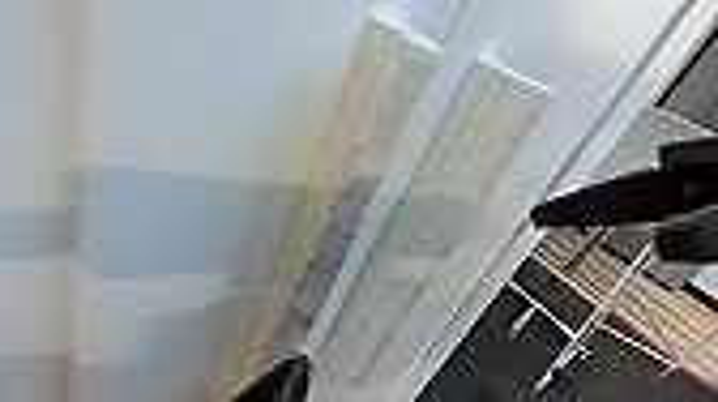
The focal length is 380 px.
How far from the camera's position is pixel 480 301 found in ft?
1.741

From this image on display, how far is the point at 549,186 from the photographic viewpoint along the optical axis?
396 millimetres

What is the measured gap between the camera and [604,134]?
15.78 inches

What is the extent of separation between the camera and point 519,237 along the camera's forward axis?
0.448 m

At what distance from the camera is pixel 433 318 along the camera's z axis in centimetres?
43.5

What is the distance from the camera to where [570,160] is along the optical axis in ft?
1.256

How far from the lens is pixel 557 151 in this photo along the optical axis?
1.133 feet

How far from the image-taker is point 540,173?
35.3 cm
